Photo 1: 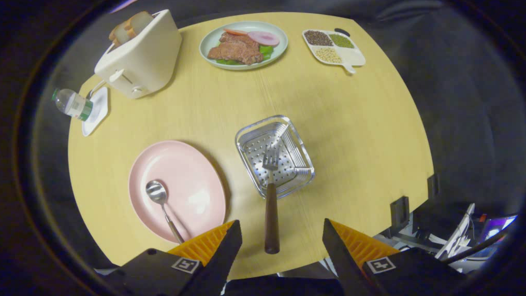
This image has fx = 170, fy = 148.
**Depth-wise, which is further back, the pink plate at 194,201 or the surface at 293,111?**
the surface at 293,111

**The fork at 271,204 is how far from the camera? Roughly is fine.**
~7 in

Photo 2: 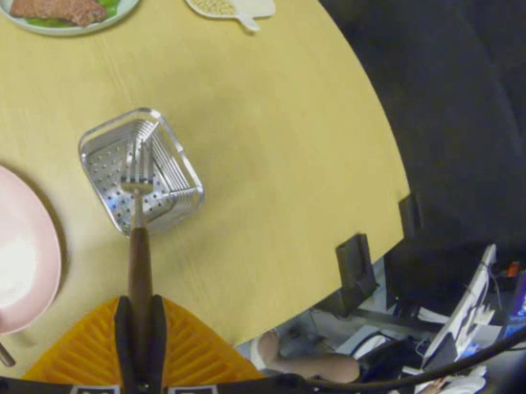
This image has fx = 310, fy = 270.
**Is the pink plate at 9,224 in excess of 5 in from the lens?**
yes

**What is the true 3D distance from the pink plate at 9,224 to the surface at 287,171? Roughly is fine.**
~14 in

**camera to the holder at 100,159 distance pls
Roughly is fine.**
~11 in

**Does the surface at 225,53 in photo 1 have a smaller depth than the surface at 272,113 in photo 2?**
yes

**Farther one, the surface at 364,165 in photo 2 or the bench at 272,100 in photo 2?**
the surface at 364,165 in photo 2

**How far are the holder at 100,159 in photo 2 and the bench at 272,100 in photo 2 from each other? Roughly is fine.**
~10 in

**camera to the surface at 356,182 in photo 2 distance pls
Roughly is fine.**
~20 in

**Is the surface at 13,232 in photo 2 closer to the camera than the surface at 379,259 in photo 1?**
no

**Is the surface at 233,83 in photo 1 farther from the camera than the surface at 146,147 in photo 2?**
yes

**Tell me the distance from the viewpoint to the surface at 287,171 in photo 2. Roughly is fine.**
~17 in

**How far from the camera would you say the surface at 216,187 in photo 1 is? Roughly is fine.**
~11 in

